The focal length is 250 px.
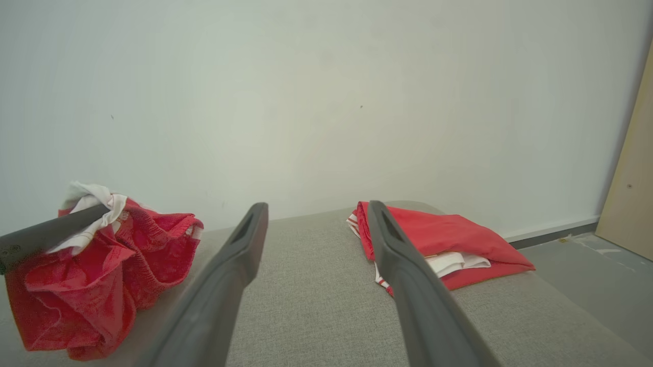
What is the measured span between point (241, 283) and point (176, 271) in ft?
0.94

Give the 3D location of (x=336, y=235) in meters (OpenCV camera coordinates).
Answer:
(0.016, 0.056, 0.428)

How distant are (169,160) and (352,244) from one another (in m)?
0.49

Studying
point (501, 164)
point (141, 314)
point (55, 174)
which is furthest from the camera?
point (501, 164)

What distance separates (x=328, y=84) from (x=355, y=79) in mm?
66

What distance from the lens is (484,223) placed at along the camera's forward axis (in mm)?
789

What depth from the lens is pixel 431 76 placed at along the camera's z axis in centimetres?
60.8

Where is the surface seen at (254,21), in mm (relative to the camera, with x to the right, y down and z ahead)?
(-154, -382, 517)

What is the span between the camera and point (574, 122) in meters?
0.71

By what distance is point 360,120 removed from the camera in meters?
0.62

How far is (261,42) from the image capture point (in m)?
0.53

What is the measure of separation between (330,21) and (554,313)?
2.085 ft

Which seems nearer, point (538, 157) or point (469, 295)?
point (469, 295)

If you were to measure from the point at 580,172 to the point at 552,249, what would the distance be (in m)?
0.27

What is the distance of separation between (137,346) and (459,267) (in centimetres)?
37.1

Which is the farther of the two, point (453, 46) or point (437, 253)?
point (453, 46)

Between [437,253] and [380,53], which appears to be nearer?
[437,253]

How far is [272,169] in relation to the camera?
2.070 ft

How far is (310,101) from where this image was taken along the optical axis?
1.931 ft

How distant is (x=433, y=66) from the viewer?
0.60 m

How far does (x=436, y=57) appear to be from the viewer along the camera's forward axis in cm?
59.4

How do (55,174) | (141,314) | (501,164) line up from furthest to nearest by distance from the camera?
(501,164)
(55,174)
(141,314)

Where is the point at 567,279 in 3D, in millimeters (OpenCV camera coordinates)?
(685, 219, 685)
